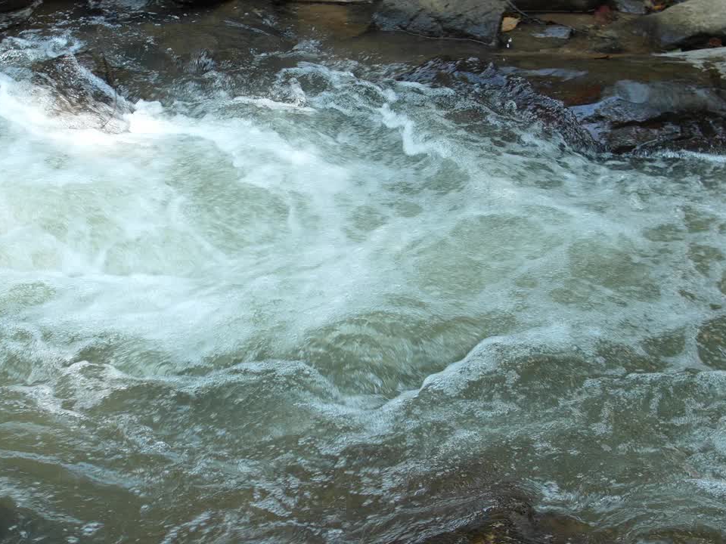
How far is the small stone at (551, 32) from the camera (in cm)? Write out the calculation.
Opposite edges: (534, 33), (571, 35)
Actual size ≈ 34.2 cm
Size in pixels = √((571 - 534)² + (35 - 33)²) = 37 px
Focal length ≈ 740 px
Depth = focal length · actual size / size in pixels = 740 · 34.2 / 37 = 684.0 cm
